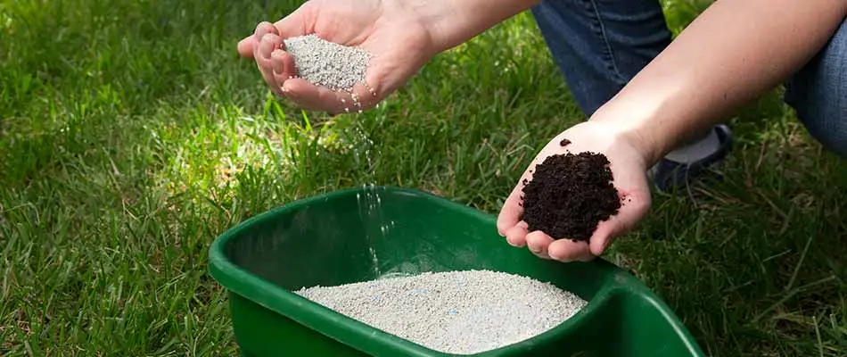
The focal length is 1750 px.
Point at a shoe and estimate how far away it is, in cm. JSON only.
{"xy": [692, 170], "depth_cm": 258.5}
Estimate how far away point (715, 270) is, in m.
2.313
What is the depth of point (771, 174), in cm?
256.2
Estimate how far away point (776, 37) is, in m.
1.965
